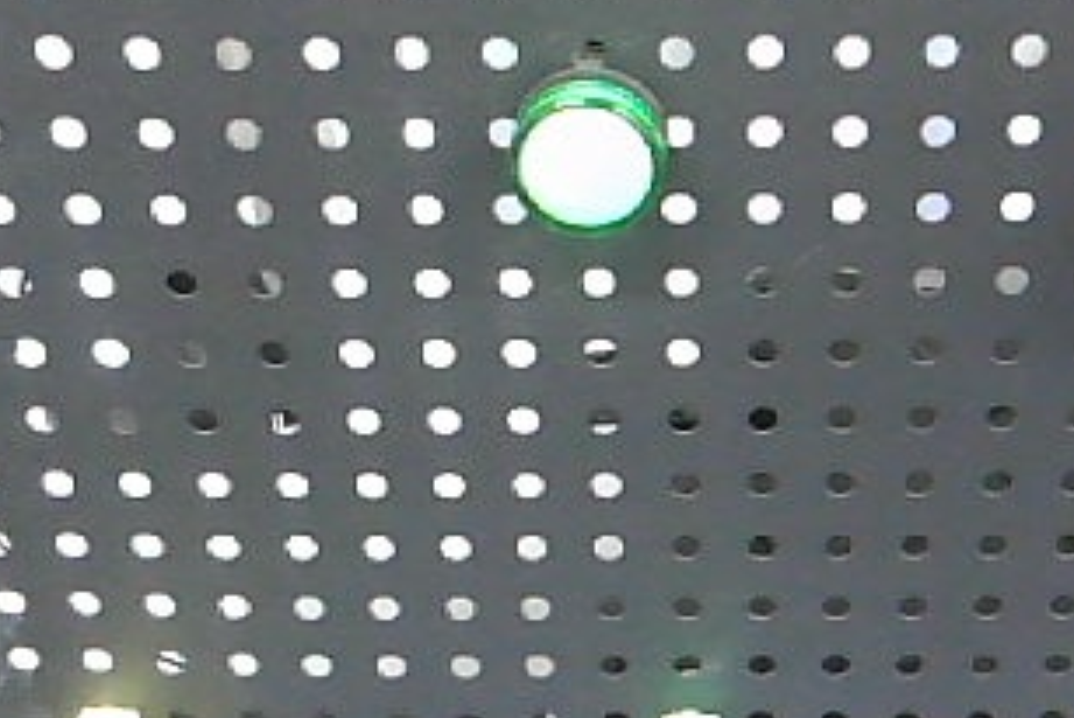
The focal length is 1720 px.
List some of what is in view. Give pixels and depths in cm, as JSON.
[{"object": "green illuminated round button", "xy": [589, 148], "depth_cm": 30.2}, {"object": "black perforated pegboard panel", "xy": [460, 197], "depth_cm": 32.0}]
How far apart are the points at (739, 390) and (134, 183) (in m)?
0.121
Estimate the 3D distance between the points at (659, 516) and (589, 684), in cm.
4.7
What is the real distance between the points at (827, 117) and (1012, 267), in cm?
4.7
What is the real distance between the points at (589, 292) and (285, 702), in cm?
12.6
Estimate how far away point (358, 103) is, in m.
0.310
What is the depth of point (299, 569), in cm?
35.9
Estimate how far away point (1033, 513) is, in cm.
35.1
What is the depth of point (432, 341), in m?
0.333
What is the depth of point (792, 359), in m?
0.336
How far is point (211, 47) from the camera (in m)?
0.305
